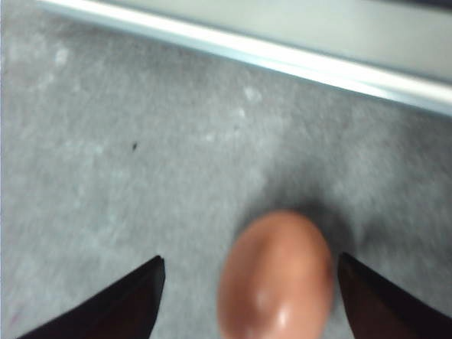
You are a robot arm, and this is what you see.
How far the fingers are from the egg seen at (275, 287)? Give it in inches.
Around 0.4 in, I'd say.
